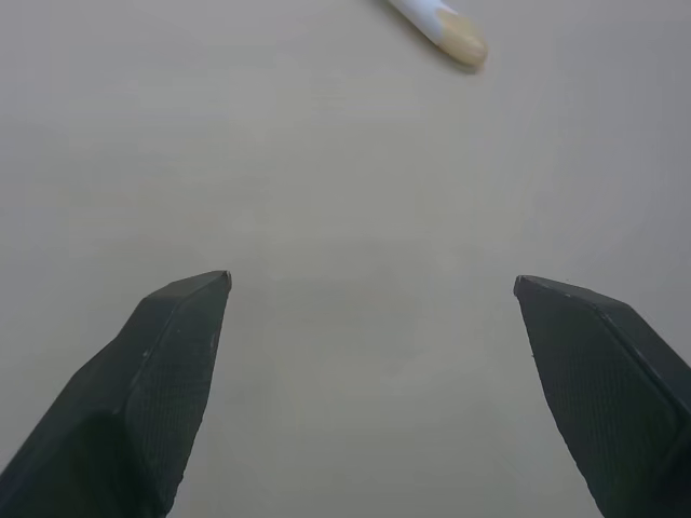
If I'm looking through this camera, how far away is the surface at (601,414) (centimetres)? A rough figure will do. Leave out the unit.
7
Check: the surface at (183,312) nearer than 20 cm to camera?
yes
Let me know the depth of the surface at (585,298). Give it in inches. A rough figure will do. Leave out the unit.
3
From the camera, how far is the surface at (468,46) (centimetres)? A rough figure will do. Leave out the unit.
18
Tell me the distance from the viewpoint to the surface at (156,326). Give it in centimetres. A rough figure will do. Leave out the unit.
7
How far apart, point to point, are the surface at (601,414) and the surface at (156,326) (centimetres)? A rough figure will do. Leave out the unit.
7
